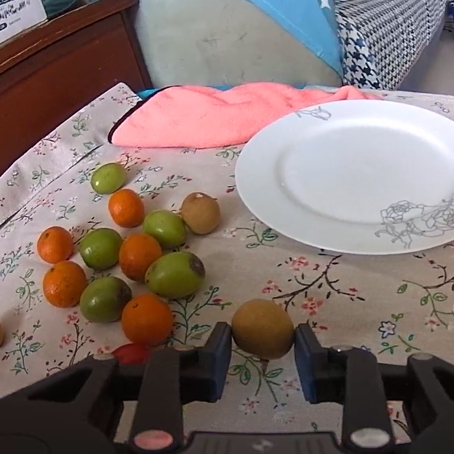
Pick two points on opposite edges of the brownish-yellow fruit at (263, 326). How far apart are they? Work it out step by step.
Physical size ≈ 2.2 cm
Edges: (252, 354), (274, 303)
Apparent size = √((274 − 252)² + (354 − 303)²) = 56 px
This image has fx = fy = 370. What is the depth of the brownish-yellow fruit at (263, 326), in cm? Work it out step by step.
Depth = focal length × physical size / apparent size = 370 × 2.2 / 56 = 14.5 cm
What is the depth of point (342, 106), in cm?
34.2
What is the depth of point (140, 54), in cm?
53.7
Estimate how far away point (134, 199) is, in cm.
27.8
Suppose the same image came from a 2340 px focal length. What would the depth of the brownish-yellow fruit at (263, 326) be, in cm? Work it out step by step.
Depth = focal length × physical size / apparent size = 2340 × 2.2 / 56 = 91.9 cm
